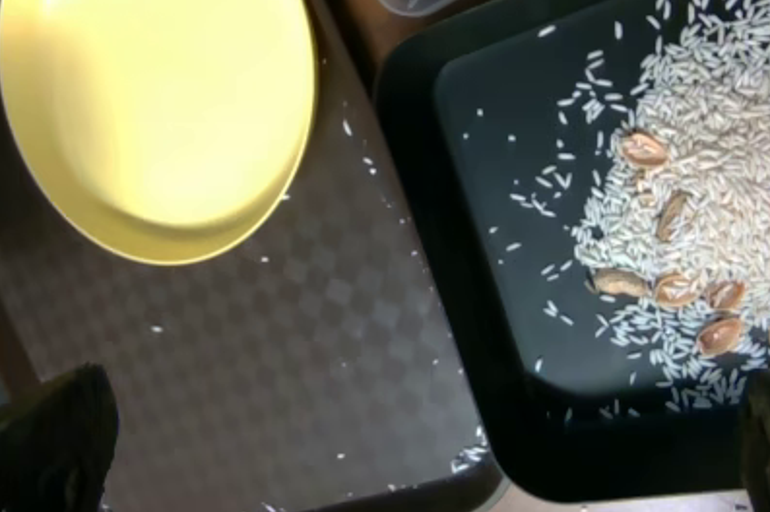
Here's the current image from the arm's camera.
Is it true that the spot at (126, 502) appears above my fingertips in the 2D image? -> no
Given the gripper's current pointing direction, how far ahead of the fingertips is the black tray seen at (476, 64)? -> 18.4cm
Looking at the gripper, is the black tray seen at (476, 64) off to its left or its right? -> right
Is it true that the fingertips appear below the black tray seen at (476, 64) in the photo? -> yes
